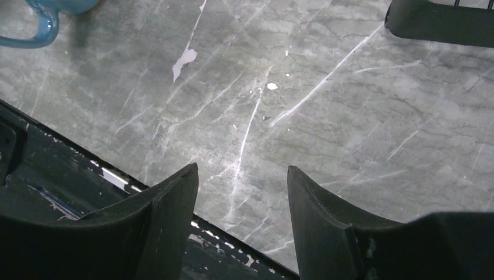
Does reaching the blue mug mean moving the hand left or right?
left
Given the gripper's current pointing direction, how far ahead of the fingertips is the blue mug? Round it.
6 inches
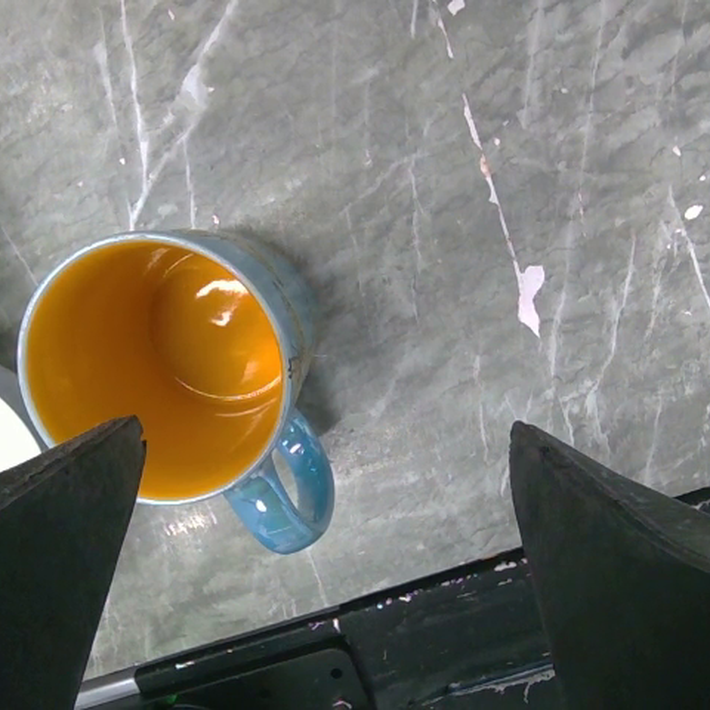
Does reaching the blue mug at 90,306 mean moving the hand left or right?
left
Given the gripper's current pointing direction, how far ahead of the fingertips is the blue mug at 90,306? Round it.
3 inches
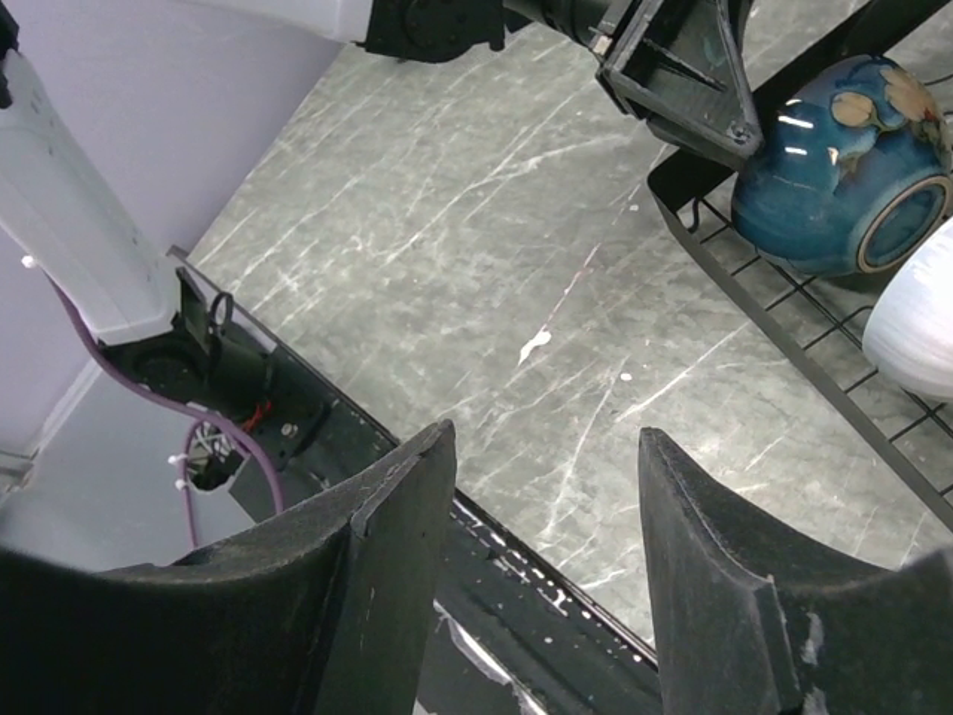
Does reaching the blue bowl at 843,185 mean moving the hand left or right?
right
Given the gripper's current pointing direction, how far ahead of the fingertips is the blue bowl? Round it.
7 inches
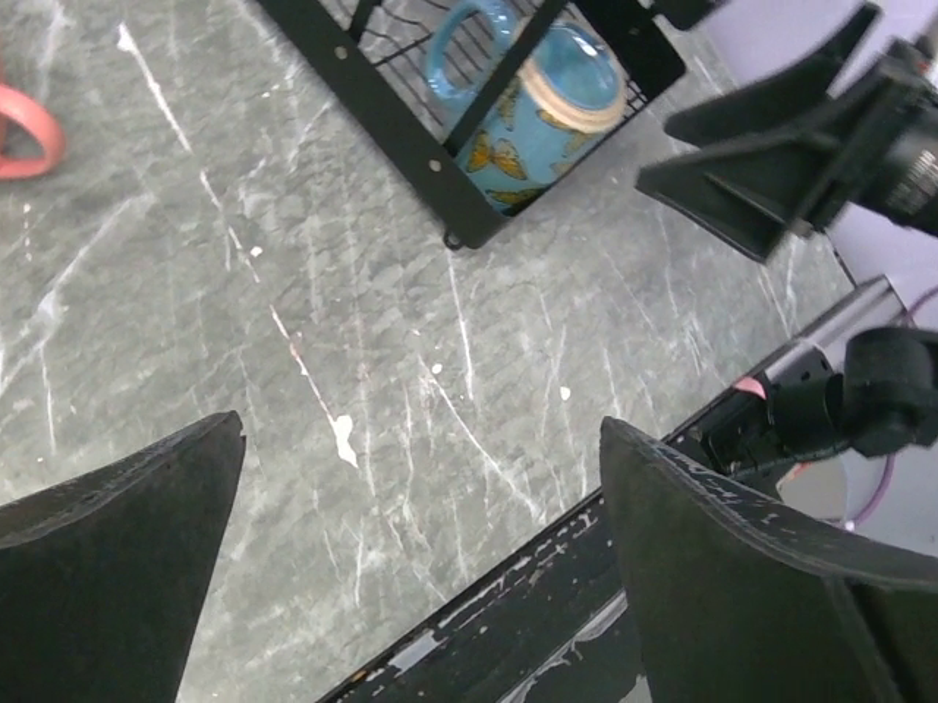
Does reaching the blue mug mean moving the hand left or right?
right
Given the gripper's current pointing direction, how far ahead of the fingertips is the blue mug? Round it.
10 inches
